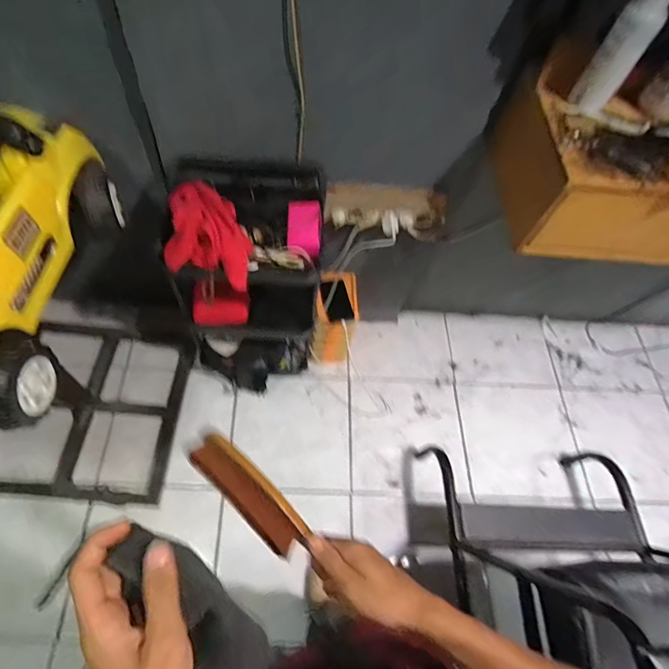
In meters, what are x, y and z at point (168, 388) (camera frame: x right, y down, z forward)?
(-0.588, 0.192, 1.395)

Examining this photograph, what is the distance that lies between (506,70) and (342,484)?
1139mm

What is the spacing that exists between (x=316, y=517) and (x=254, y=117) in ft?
3.630

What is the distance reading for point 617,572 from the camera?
73.0 centimetres

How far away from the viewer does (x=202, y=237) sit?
2.696 feet

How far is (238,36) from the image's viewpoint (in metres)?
0.782

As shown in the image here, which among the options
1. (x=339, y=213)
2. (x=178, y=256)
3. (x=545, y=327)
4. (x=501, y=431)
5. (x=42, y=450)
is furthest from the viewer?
(x=545, y=327)

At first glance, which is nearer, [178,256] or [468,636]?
[468,636]

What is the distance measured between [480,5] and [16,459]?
65.43 inches

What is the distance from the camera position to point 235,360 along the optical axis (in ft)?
4.402

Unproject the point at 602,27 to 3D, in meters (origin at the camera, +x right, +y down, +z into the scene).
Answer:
(0.431, -0.497, 0.721)

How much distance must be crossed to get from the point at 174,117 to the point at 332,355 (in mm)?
861

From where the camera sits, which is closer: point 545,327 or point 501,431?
point 501,431

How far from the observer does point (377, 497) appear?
129.4cm

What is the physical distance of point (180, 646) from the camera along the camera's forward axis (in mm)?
236

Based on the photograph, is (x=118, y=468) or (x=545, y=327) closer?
(x=118, y=468)

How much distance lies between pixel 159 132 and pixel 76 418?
3.042 ft

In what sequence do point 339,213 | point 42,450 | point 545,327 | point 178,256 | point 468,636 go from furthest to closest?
1. point 545,327
2. point 42,450
3. point 339,213
4. point 178,256
5. point 468,636

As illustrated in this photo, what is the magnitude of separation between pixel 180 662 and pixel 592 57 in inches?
39.28

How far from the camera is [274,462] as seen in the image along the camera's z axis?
131.6 cm

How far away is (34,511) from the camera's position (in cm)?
112.4

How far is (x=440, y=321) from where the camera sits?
160.6 cm

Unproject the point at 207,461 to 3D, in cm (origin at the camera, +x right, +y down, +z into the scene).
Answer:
(-13.1, 13.0, 40.4)
